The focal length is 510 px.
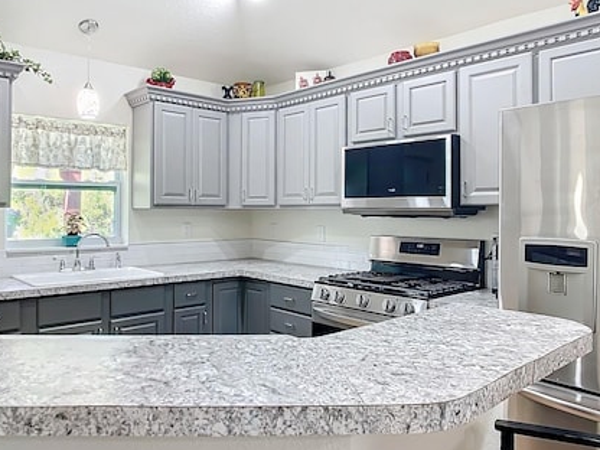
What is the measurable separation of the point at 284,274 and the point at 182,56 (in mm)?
2036

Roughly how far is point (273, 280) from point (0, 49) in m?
2.45

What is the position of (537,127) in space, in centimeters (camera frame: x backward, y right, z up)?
(-223, 100, 42)

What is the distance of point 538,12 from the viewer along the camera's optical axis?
123 inches

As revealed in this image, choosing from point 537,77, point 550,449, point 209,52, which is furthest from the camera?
point 209,52

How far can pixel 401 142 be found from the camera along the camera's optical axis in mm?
3233

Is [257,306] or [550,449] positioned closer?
[550,449]

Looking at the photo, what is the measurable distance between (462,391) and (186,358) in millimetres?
479

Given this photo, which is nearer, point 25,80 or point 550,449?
point 550,449

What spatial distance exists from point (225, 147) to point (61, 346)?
349 cm

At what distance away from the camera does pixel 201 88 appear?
456cm

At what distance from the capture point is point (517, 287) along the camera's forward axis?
230 cm

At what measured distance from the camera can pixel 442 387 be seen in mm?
814

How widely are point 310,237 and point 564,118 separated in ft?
8.37

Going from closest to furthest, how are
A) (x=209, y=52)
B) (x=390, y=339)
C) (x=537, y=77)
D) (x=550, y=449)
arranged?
(x=390, y=339)
(x=550, y=449)
(x=537, y=77)
(x=209, y=52)

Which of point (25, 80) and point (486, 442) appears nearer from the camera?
point (486, 442)

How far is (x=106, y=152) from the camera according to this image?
395 cm

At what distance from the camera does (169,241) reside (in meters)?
4.34

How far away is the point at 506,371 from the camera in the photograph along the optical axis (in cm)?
91

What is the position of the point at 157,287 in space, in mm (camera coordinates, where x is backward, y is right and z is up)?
(-3580, -1022, -448)

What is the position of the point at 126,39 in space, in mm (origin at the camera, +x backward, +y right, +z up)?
(-3797, -1357, 1445)

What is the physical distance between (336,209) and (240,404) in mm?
3449

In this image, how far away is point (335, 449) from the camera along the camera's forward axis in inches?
36.0
